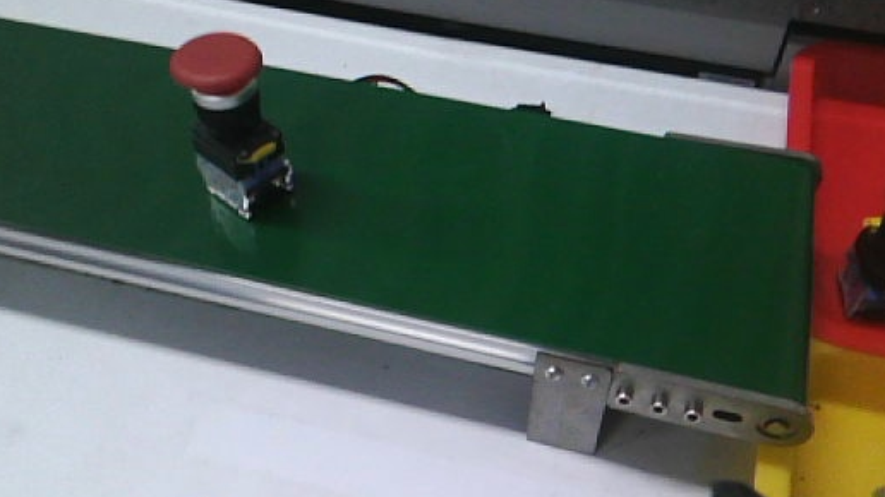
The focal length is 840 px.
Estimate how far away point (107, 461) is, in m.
0.405
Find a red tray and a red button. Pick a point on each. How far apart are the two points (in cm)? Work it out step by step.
Red tray: pixel (882, 113), depth: about 55.2 cm
Red button: pixel (220, 62), depth: about 35.6 cm
Difference in the image plane: about 37.7 cm
Depth difference = 55.2 - 35.6 = 19.6 cm
Total distance = sqrt(difference in the image plane^2 + depth difference^2) = sqrt(37.7^2 + 19.6^2) = 42.5 cm
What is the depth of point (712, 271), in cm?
38.1
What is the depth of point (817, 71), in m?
0.547
